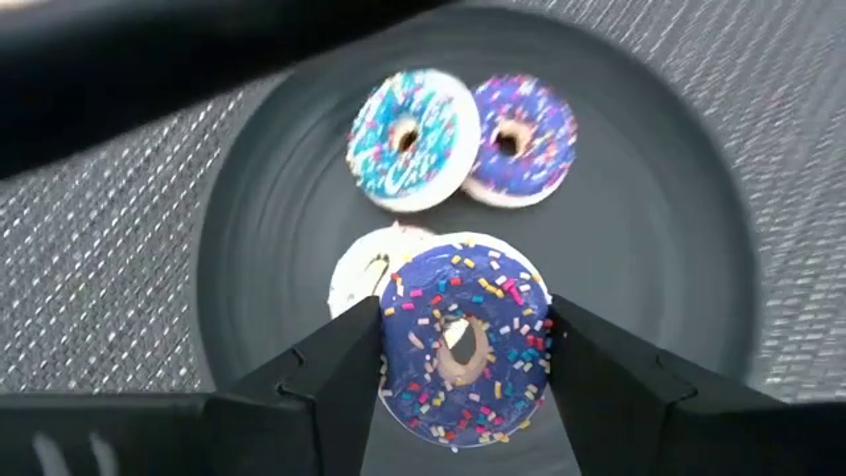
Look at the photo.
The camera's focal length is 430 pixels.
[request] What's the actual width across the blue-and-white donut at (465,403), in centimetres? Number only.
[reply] 3.5
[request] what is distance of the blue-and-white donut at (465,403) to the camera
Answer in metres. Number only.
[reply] 0.094
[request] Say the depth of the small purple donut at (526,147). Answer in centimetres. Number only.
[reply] 16.6
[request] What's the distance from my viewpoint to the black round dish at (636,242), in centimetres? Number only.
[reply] 18.2
